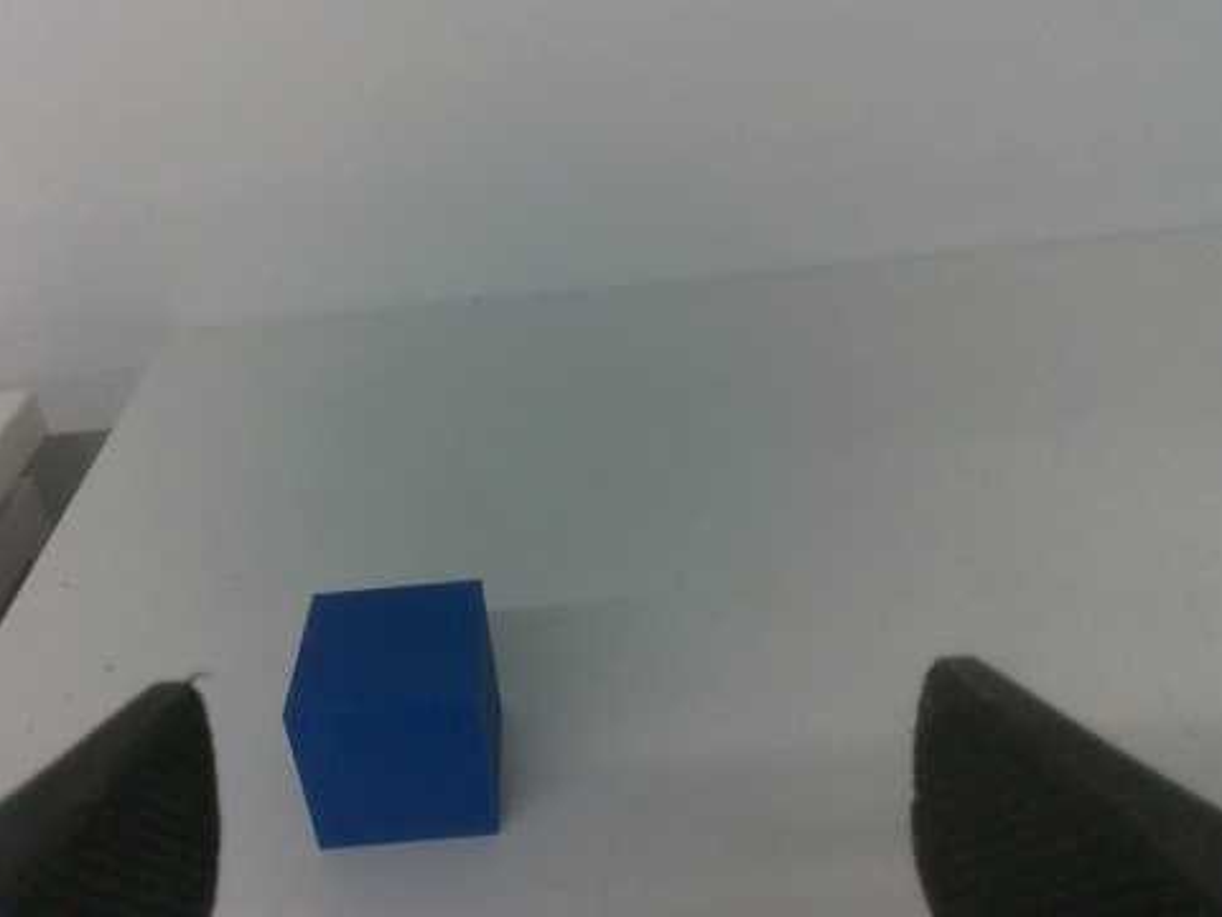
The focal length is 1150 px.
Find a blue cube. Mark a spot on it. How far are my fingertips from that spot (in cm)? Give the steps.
Where the fingertips would meet: pixel (564, 759), depth: about 11.9 cm
Blue cube: pixel (393, 709), depth: about 28.8 cm
Ahead = object depth - fingertip depth = 28.8 - 11.9 = 16.9 cm
Right of the fingertips: about -3.7 cm
Down from the fingertips: about 3.1 cm
Straight-line distance = sqrt(ahead^2 + right^2 + down^2) = sqrt(16.9^2 + (-3.7)^2 + 3.1^2) = 17.6 cm
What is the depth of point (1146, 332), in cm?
52.3
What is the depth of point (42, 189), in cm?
59.0
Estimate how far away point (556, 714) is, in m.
0.353
